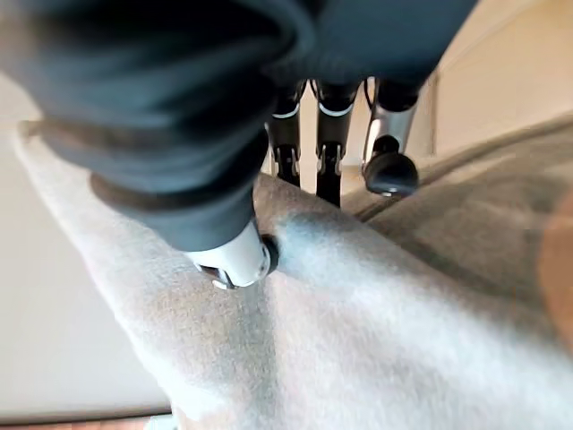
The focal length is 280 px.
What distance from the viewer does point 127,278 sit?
0.13 m

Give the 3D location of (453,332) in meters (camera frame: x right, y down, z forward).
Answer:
(0.061, 0.036, 0.097)

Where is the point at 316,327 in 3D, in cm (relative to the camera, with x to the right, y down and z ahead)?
(1.7, 4.0, 11.3)

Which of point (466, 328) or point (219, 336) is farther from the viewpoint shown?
point (219, 336)

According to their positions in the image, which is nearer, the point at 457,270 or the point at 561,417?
the point at 561,417

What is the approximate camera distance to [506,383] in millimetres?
88

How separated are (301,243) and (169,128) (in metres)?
0.08

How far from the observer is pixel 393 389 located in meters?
0.10

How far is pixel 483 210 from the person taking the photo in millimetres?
122

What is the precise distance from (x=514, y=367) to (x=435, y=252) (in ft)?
0.15

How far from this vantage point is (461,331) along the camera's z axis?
0.10m

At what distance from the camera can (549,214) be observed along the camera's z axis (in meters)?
0.11

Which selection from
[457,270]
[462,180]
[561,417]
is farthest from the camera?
[462,180]

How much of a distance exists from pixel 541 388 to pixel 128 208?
128 millimetres

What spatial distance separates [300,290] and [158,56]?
9.8cm

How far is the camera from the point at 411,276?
10.6 centimetres

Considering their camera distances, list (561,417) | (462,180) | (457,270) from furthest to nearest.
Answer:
(462,180)
(457,270)
(561,417)

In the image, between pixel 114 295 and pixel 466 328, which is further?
pixel 114 295

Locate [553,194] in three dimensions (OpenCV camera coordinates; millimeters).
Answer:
(113, -13, 114)

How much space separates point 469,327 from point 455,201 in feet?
0.20

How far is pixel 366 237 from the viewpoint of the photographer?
11.6cm

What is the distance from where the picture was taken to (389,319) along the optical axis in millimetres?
104

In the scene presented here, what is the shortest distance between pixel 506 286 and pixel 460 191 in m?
0.05
